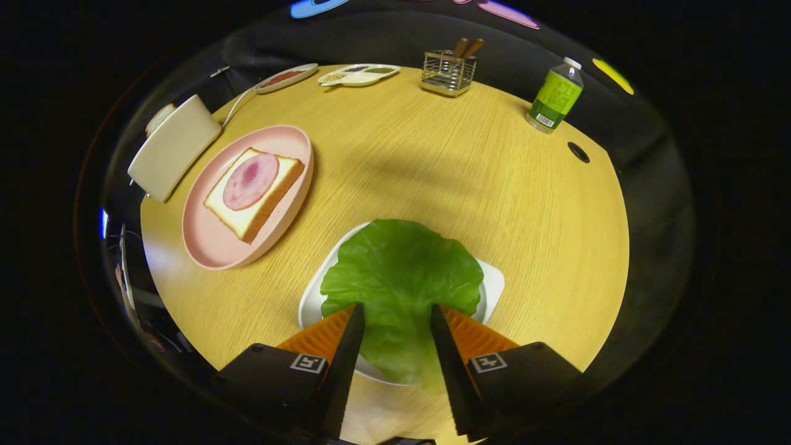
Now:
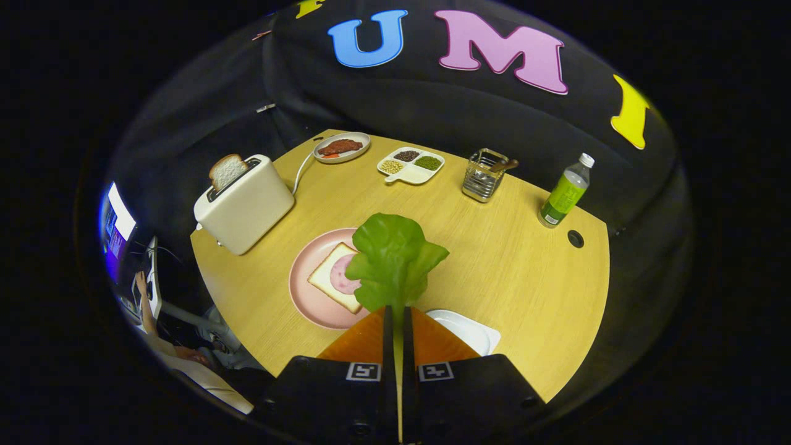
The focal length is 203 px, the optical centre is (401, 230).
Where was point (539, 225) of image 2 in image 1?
[530, 127]
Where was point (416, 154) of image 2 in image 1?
[366, 67]
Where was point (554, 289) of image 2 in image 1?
[570, 205]
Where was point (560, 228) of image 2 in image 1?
[557, 137]
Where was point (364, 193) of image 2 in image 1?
[296, 105]
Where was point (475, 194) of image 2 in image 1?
[438, 87]
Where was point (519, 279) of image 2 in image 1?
[517, 183]
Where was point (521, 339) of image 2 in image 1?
[537, 281]
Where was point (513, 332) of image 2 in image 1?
[522, 271]
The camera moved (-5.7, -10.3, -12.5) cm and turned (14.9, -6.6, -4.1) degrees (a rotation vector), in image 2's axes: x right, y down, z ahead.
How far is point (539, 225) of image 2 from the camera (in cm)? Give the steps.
Match in image 1: (530, 127)
Lens distortion: too large to triangulate
Depth: about 38.8 cm
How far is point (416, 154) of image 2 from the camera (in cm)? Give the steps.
Match in image 1: (366, 67)
Lens distortion: too large to triangulate
Depth: about 57.4 cm
